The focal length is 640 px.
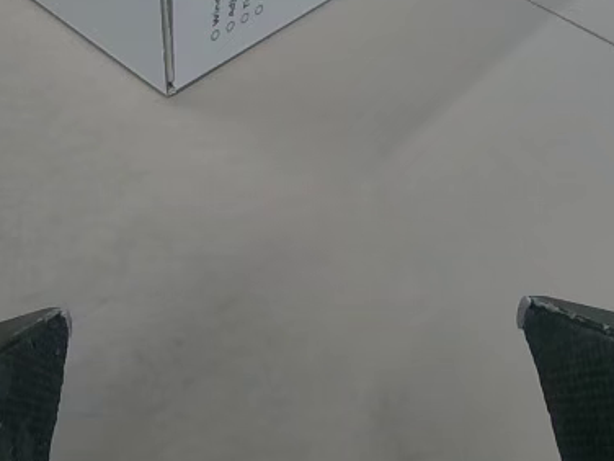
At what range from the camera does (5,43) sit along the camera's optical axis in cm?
20.8

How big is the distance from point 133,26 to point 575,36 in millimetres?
165

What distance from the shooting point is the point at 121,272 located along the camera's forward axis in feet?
0.51

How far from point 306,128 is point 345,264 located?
0.05 metres

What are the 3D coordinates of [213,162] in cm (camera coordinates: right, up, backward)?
(-2.8, 2.0, -18.5)

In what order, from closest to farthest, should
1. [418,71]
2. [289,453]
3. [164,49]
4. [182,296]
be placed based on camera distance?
[289,453], [182,296], [164,49], [418,71]

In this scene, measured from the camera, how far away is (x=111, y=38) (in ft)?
0.65

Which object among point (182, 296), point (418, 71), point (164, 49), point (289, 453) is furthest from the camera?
point (418, 71)

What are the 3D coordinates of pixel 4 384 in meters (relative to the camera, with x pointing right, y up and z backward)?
(-0.035, -0.018, -0.070)

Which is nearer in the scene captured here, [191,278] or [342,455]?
[342,455]

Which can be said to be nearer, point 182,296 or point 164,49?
point 182,296

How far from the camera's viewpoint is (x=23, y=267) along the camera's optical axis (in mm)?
154

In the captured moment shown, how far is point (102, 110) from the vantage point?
0.19m

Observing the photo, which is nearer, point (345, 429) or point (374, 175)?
point (345, 429)

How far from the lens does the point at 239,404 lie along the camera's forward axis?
0.14m

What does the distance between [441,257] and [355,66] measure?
8.0 centimetres

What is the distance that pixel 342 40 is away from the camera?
0.23 metres

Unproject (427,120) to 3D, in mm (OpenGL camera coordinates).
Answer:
(37, 34, -208)

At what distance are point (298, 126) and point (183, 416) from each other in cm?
9.9

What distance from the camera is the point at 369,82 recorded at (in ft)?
0.70

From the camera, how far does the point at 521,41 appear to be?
0.803 ft

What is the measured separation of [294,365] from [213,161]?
6.9 centimetres

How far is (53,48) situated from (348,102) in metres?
0.10
